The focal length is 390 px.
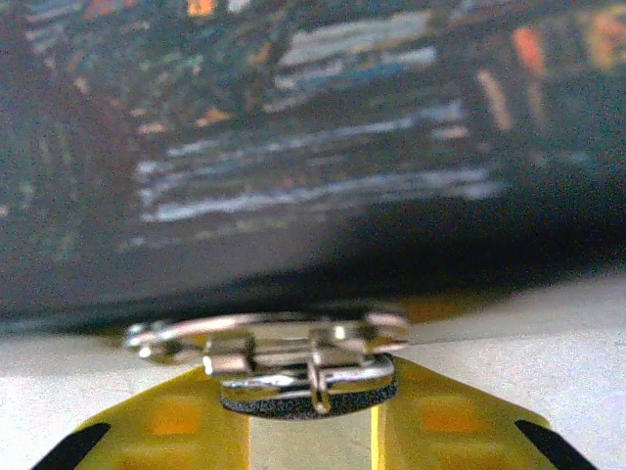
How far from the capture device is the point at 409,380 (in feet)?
0.255

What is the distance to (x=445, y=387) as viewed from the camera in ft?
0.243

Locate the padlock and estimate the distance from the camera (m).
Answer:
(308,399), 0.065 m

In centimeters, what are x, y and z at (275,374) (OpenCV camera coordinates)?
(-0.5, 2.3, 6.5)

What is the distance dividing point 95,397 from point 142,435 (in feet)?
0.255

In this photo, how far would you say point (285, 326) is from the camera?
5.7 cm

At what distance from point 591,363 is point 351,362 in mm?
71

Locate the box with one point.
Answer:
(313, 147)

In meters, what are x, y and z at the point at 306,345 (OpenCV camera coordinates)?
(0.000, 0.017, 0.061)

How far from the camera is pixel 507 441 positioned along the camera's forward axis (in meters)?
0.057

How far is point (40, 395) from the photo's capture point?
12.8cm

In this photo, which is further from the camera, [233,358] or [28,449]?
[28,449]

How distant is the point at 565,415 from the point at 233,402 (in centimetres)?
8.2

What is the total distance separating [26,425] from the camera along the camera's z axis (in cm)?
12.5

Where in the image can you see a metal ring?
[264, 331]

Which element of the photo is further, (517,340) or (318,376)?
(517,340)

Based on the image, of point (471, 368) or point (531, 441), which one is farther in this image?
point (471, 368)

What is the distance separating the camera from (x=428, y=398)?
7.1cm

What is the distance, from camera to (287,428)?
0.107m

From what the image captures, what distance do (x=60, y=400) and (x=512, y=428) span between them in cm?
13.3
